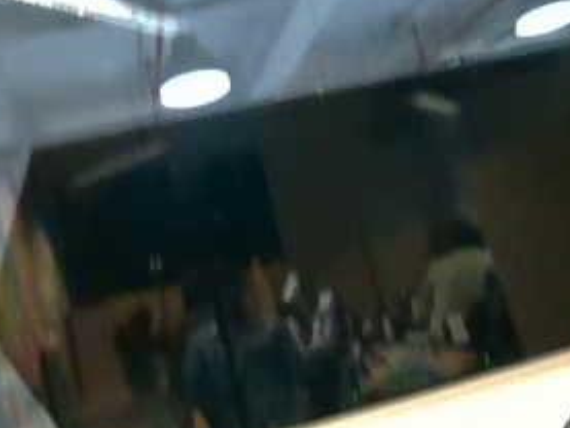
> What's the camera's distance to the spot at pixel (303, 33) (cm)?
291.9 centimeters.
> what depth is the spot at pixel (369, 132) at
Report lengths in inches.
36.4 inches.
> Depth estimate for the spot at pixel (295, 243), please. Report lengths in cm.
87.5 centimeters.
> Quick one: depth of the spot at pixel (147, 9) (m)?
2.743 meters.
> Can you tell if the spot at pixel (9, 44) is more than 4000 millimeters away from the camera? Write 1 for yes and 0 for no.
0
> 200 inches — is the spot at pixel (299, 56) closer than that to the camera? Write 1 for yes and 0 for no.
1
